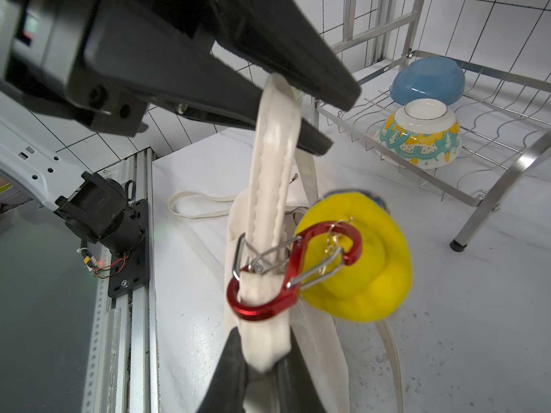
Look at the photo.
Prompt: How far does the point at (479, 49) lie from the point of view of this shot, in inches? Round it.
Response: Somewhere near 19 in.

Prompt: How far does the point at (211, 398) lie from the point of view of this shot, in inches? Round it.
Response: Somewhere near 2 in.

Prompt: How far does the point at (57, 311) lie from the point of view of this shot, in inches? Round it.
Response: Somewhere near 15 in.

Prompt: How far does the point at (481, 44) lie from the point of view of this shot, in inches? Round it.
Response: Somewhere near 19 in.

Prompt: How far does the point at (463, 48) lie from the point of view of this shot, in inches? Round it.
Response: Somewhere near 20 in.

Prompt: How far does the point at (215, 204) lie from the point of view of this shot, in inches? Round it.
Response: Somewhere near 18 in.

